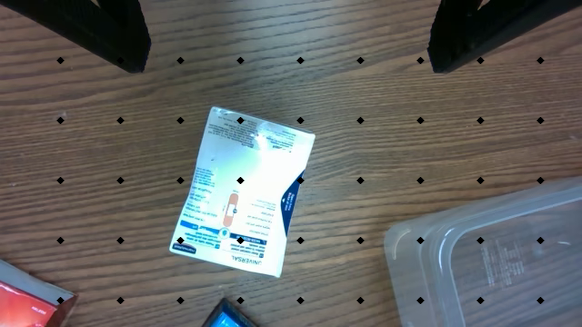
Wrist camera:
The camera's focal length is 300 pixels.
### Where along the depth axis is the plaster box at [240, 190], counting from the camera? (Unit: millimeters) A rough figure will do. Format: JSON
{"result_mm": 209}

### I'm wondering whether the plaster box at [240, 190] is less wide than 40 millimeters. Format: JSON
{"result": false}

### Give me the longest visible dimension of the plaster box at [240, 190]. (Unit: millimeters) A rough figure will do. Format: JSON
{"result_mm": 106}

